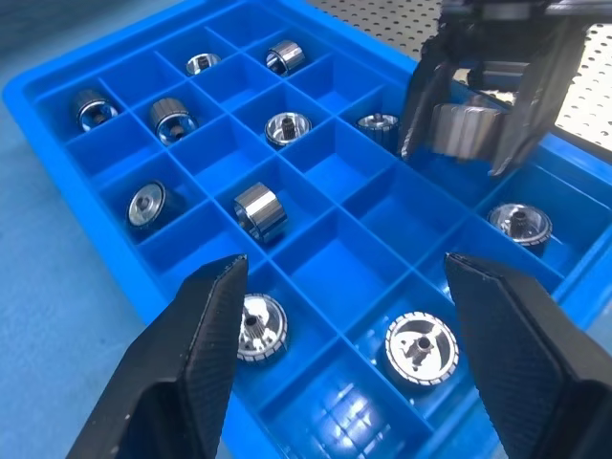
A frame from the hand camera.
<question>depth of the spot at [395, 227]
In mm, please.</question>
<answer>238 mm</answer>
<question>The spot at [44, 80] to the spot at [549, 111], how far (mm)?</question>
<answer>319 mm</answer>
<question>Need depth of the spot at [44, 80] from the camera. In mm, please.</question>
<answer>268 mm</answer>
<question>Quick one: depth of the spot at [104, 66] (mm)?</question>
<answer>290 mm</answer>
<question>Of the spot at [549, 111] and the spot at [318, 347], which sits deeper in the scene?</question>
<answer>The spot at [318, 347]</answer>
